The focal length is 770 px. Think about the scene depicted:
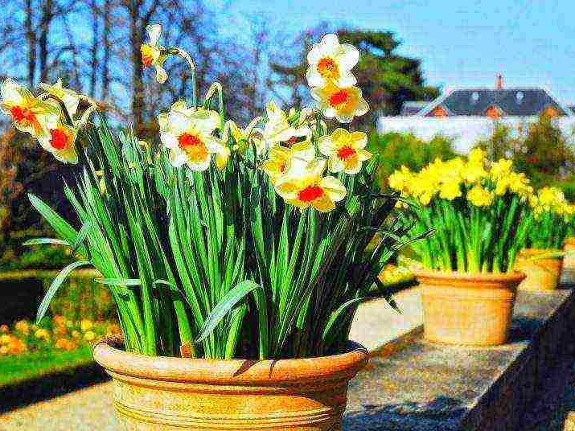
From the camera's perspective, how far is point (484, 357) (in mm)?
3285

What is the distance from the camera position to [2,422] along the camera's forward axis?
3878 mm

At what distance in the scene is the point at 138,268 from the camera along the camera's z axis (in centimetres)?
154

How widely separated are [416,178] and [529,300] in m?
2.34

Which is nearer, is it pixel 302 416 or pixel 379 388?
pixel 302 416

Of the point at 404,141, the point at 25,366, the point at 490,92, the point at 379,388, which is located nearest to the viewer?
the point at 379,388

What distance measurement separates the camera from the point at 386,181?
18.0 metres

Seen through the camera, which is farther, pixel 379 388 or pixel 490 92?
pixel 490 92

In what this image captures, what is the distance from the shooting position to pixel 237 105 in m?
20.1

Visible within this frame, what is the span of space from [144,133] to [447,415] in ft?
48.7

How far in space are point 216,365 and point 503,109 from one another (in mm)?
51661

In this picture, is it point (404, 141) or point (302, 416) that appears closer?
point (302, 416)

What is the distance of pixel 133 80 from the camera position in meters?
18.1

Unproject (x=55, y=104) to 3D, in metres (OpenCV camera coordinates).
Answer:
(-0.44, -0.21, 1.46)

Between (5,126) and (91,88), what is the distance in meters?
5.02

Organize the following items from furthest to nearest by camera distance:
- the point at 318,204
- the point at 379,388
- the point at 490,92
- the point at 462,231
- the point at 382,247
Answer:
the point at 490,92 → the point at 462,231 → the point at 379,388 → the point at 382,247 → the point at 318,204

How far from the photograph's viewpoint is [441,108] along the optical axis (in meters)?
50.0

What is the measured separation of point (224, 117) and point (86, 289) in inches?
220

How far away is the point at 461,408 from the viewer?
2345 mm

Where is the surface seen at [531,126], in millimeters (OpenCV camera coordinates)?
(10143, -3699, 32026)

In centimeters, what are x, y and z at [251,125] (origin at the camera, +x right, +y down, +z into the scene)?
(-8, -20, 167)

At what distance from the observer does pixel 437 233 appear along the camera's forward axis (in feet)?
12.4

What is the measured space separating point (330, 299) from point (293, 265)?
0.65 feet
